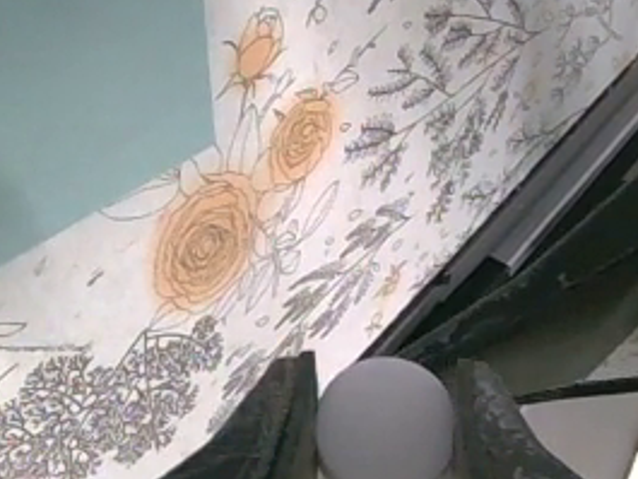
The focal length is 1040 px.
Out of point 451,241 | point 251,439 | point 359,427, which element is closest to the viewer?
point 251,439

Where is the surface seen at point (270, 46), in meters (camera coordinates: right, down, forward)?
(-0.012, -0.051, 0.275)

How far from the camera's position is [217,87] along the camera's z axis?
267mm

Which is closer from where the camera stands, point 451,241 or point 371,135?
point 371,135

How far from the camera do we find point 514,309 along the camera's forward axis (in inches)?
6.47

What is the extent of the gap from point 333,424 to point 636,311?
2.41 inches

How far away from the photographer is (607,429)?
733 mm

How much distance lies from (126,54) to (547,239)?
0.898 feet

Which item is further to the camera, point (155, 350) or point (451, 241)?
point (451, 241)

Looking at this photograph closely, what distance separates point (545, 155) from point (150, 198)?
232 millimetres

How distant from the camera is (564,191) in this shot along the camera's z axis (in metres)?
0.47

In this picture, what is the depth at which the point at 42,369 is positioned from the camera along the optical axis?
0.26m

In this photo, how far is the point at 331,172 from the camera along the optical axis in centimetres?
32.3

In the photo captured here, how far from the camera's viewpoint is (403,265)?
38.6cm

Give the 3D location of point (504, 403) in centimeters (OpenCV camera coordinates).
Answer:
(2.2, 1.9, 12.0)

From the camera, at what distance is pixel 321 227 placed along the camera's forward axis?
0.33 meters
